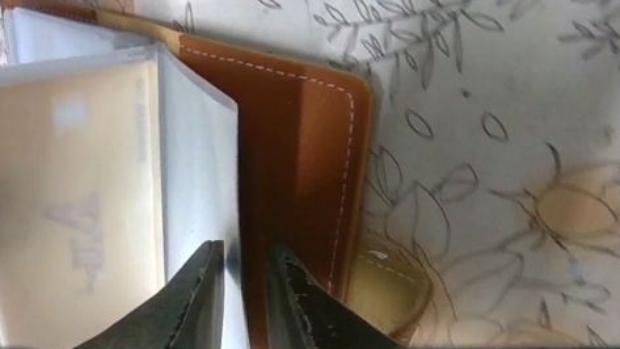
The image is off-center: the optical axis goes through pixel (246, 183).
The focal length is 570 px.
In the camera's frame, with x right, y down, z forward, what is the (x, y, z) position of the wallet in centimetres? (1.4, -1.9, 13.5)
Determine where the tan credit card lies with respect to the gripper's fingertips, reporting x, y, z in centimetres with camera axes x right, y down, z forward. (-4.8, -1.5, 0.4)
